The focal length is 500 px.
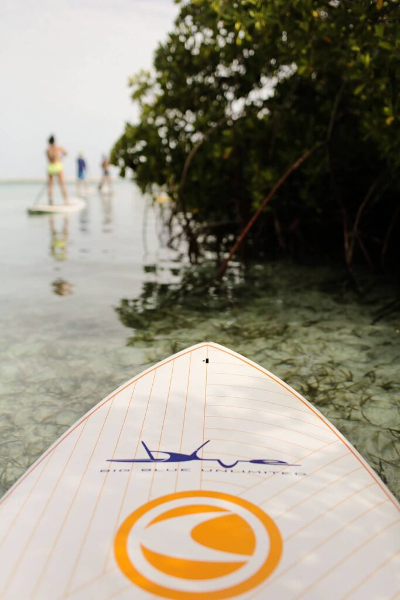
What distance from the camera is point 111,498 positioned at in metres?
1.41

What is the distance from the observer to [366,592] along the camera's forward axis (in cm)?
113

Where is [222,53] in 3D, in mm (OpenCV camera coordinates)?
(232, -2508, 5086)

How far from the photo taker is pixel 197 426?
1.73m

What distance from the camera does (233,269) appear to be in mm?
5625

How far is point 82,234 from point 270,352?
660 cm

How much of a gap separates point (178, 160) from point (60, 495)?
16.2 ft

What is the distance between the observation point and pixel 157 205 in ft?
58.1

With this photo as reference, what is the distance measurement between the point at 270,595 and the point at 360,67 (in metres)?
3.20

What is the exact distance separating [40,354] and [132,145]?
3.42m

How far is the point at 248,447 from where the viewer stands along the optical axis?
1.62 meters

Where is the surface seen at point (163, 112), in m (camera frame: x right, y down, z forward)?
(-0.41, -2.10, 5.60)

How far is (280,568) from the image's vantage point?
3.89 ft

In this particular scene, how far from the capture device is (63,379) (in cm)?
270

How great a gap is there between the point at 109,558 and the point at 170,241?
5.97 m

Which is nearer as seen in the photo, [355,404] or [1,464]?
[1,464]

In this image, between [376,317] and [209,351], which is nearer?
[209,351]

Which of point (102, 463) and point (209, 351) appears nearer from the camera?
point (102, 463)

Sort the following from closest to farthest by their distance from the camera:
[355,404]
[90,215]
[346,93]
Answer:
[355,404] < [346,93] < [90,215]

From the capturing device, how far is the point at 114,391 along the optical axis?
6.57 ft

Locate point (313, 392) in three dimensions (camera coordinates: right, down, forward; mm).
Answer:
(568, 464, 2504)

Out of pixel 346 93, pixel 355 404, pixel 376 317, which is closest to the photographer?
pixel 355 404

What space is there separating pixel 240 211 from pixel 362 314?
2060 millimetres
